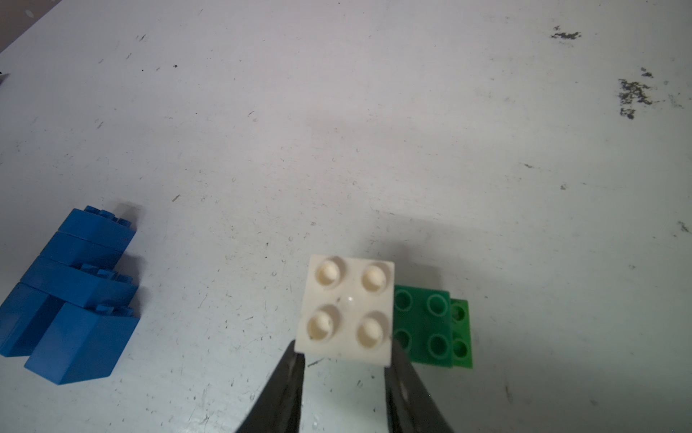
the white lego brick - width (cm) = 3.2
